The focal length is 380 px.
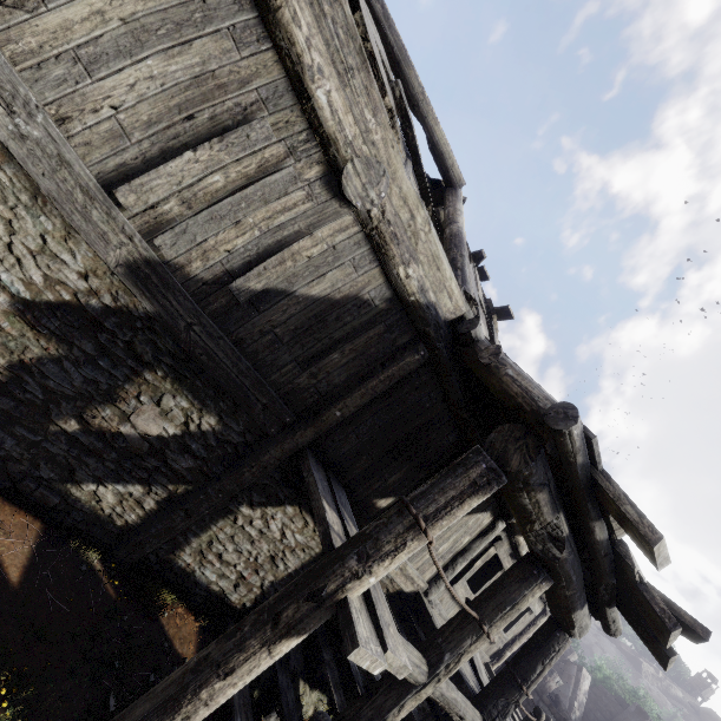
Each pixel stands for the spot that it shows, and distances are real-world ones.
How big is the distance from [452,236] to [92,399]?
6.03m

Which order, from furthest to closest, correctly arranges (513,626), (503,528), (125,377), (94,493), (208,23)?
(513,626), (503,528), (94,493), (125,377), (208,23)

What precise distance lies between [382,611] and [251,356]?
3.04m

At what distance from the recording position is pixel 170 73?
11.0ft

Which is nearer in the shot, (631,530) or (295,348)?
(631,530)

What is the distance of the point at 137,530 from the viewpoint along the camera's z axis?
15.5 ft

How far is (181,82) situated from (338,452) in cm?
456

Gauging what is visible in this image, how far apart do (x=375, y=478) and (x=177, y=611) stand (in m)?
3.28

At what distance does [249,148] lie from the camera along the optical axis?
12.2ft

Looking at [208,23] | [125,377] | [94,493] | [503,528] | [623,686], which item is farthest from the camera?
[623,686]

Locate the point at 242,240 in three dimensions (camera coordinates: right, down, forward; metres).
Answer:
(-1.25, -1.27, 4.00)

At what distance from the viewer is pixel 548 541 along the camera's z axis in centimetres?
438

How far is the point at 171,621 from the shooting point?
196 inches

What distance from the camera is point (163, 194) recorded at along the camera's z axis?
3521 mm

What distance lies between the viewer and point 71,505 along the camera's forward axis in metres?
4.34

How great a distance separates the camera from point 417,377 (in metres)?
5.57

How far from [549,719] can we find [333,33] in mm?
15549

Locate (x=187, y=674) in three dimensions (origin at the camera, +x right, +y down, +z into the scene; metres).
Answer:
(-1.45, 2.62, 3.14)

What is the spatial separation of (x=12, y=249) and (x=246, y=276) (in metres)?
1.97

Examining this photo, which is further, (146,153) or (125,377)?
(125,377)

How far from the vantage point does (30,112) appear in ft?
9.95

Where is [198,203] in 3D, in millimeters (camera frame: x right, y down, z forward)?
(-1595, -1548, 3732)
